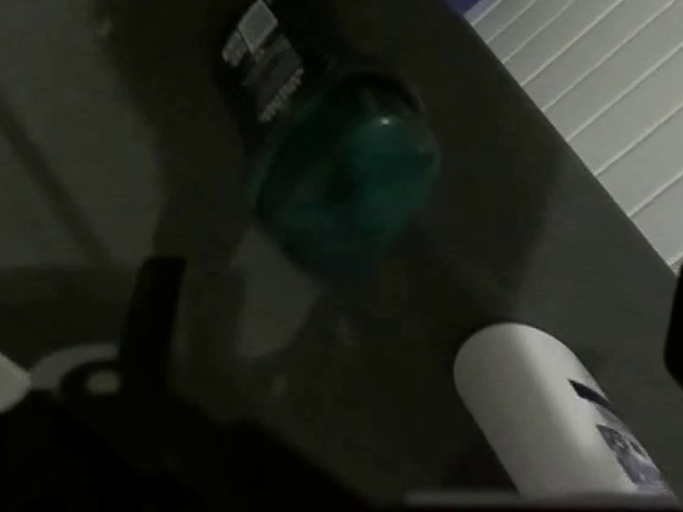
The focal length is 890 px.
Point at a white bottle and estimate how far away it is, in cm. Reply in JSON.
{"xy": [569, 450], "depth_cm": 30.6}
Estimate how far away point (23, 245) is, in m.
0.332
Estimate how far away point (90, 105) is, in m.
0.310
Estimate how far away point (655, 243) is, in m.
0.710
